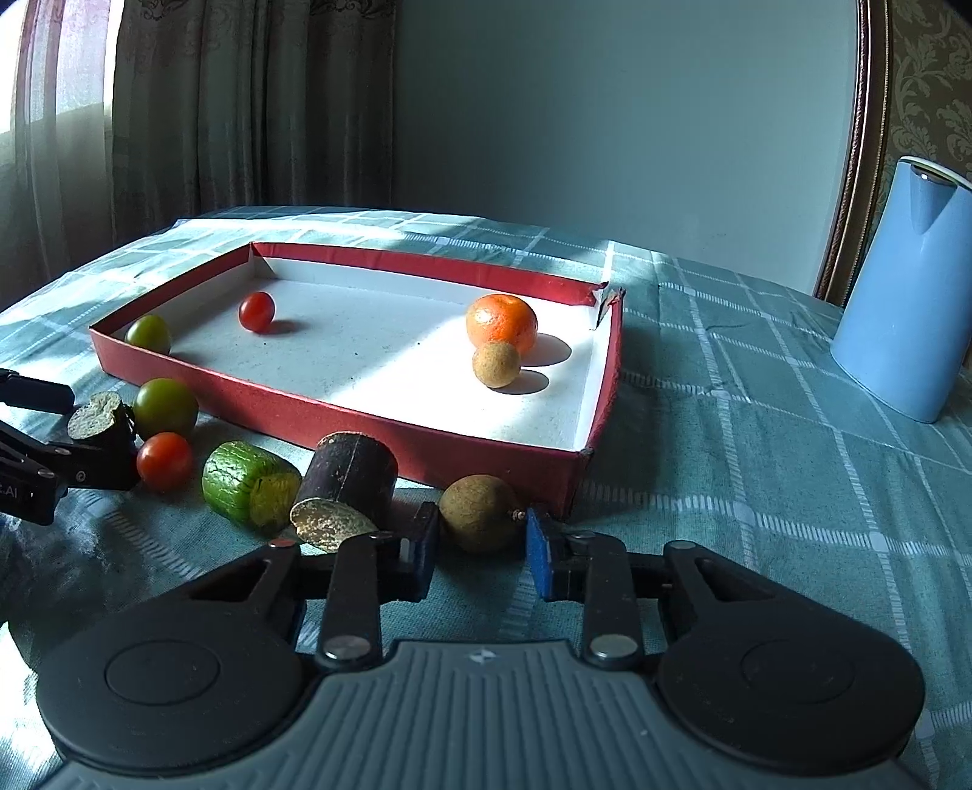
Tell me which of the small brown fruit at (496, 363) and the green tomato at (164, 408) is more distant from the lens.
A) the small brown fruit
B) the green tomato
A

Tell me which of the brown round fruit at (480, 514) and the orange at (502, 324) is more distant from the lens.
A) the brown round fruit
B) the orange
B

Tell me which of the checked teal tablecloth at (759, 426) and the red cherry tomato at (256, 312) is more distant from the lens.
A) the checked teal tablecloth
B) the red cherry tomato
B

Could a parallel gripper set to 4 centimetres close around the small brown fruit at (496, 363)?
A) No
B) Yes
B

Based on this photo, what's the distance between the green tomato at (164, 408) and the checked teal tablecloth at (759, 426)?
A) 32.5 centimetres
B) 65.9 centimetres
A

